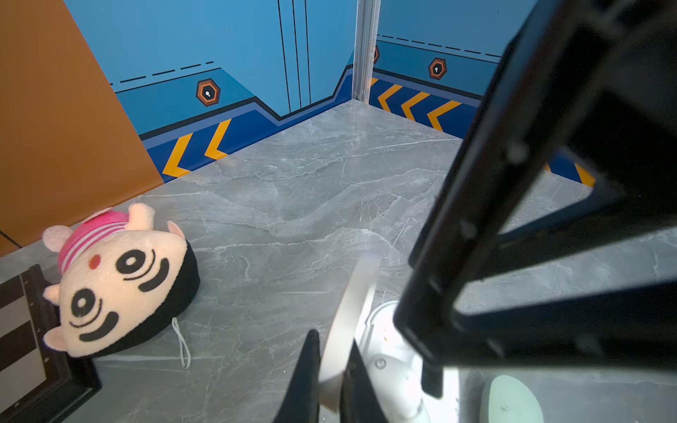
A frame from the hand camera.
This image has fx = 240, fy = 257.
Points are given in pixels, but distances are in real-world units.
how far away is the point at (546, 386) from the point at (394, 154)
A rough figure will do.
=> It comes to 40 cm.
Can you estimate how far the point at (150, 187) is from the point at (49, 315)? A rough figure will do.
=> Around 26 cm, point to point.
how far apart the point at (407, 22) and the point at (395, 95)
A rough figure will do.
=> The distance is about 16 cm.
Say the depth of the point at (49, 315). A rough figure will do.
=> Approximately 23 cm.
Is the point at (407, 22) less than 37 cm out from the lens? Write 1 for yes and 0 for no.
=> 0
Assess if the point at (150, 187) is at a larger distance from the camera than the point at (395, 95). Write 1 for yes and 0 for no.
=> 0
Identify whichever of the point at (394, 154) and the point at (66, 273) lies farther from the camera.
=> The point at (394, 154) sits farther back.
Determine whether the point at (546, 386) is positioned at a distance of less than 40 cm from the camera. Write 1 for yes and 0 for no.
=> 1
